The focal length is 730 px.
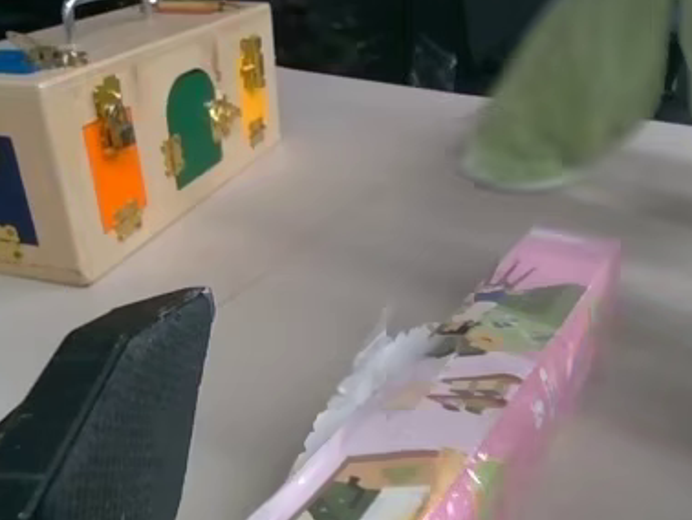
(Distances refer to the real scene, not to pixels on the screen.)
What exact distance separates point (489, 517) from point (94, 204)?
30.0 cm

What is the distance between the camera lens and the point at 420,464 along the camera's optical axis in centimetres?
22.7

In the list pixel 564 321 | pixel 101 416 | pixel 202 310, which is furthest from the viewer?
pixel 564 321

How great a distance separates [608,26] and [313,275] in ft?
0.858

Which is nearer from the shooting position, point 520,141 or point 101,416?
point 101,416

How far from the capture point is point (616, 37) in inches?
18.82

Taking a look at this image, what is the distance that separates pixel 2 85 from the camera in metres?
0.400

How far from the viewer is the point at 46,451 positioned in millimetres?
62

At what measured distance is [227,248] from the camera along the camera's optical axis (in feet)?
1.538

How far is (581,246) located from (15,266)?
1.066ft

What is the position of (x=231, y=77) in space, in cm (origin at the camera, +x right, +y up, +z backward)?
(-8.6, 13.8, -55.3)

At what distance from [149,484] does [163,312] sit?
2.0 cm

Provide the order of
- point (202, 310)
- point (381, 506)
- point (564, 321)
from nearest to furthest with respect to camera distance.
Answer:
point (202, 310)
point (381, 506)
point (564, 321)

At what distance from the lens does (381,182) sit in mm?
566

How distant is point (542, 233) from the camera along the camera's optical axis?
0.364 meters

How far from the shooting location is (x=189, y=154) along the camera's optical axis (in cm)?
50.9

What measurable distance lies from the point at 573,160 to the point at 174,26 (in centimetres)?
31.1

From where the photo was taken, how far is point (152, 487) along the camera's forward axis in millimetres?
79

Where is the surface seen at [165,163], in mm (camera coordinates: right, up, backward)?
(-119, 64, -485)

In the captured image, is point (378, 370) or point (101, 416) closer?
point (101, 416)

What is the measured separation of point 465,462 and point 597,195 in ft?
1.178

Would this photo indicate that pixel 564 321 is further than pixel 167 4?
No

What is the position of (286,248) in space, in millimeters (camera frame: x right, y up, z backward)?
(-38, 8, -469)
